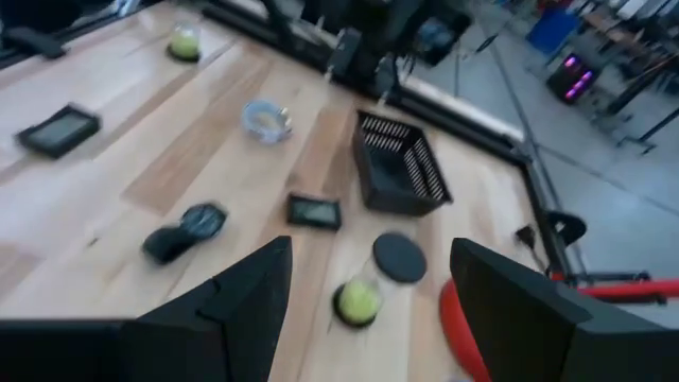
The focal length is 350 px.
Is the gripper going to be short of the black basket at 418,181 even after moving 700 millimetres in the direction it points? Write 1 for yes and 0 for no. 0
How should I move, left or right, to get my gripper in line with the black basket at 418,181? Right.
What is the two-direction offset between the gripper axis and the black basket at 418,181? Right 101 millimetres and down 104 millimetres.
